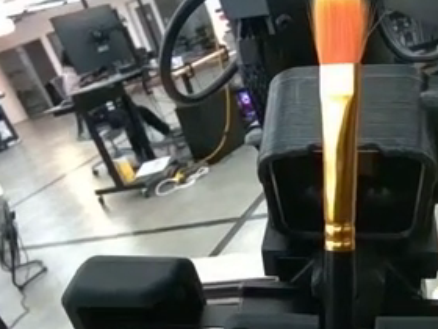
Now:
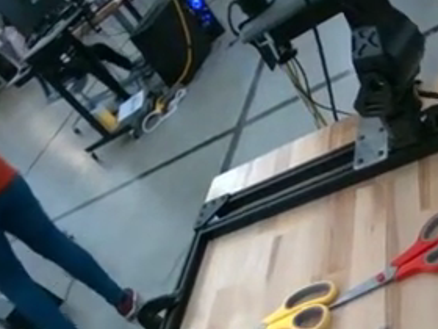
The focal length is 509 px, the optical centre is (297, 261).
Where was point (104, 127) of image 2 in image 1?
[120, 177]
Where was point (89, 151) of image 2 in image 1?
[99, 194]
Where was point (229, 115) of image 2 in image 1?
[238, 204]
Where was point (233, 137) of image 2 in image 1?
[234, 226]
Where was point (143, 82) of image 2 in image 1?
[173, 149]
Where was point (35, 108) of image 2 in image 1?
[68, 140]
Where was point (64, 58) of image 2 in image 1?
[109, 106]
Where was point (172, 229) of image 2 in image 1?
hidden
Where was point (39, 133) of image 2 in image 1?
[62, 163]
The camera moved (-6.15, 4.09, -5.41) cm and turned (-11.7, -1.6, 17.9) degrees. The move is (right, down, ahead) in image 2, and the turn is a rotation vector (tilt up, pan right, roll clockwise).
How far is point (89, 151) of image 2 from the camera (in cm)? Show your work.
Match in image 1: (99, 194)
Lens distortion: small
With the camera's turn undone = (99, 194) rotated by (11.7, 1.6, -17.9) degrees = (81, 152)
Parallax in x = 81 − 89 = -8 px, too small to triangulate
Depth ≈ 488.0 cm
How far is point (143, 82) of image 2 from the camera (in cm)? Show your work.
Match in image 1: (173, 149)
Lens distortion: small
With the camera's turn undone = (173, 149) rotated by (11.7, 1.6, -17.9) degrees = (134, 82)
Parallax in x = 134 − 143 = -9 px, too small to triangulate
Depth ≈ 475.0 cm
